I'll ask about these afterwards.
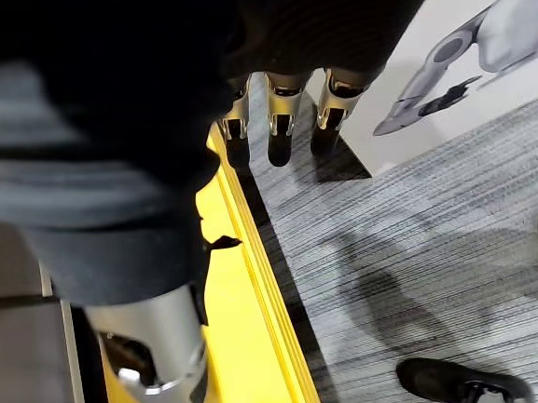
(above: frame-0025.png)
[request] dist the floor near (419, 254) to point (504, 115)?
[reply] About 0.245 m
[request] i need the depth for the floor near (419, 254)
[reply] About 0.465 m
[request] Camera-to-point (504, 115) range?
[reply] About 0.430 m
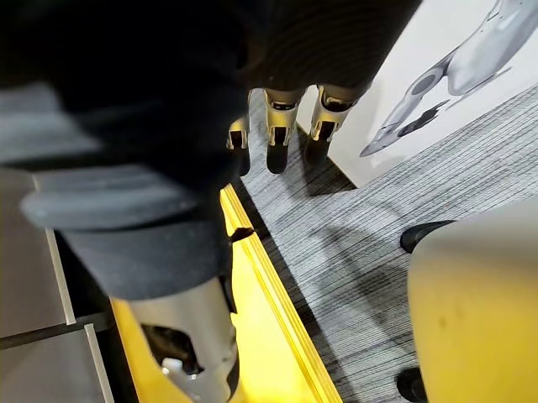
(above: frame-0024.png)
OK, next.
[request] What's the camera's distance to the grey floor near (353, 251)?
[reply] About 0.506 m
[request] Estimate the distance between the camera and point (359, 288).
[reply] About 0.499 m
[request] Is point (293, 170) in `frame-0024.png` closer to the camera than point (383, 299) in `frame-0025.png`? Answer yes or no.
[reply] No
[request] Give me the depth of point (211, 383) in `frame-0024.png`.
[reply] About 0.080 m
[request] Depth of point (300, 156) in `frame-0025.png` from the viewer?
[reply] About 0.562 m
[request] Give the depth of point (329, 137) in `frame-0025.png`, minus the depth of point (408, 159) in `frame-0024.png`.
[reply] -0.322 m
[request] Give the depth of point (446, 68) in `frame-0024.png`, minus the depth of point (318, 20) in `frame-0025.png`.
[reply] 0.171 m
